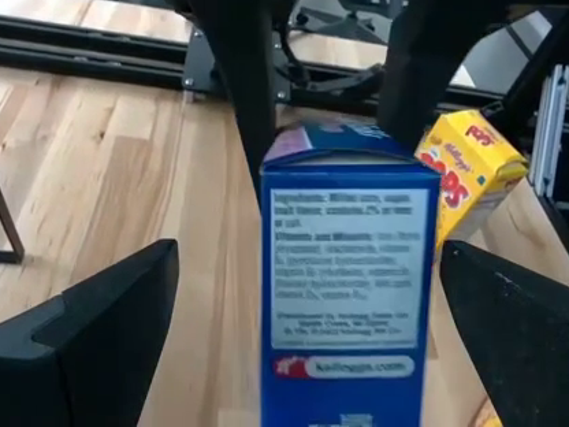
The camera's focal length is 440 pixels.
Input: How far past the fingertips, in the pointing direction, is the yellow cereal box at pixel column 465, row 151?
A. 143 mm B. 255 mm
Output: B
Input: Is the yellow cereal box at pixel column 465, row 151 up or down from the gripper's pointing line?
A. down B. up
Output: A
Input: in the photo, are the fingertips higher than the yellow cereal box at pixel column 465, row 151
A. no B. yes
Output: A
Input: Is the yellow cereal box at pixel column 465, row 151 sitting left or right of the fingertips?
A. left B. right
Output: B
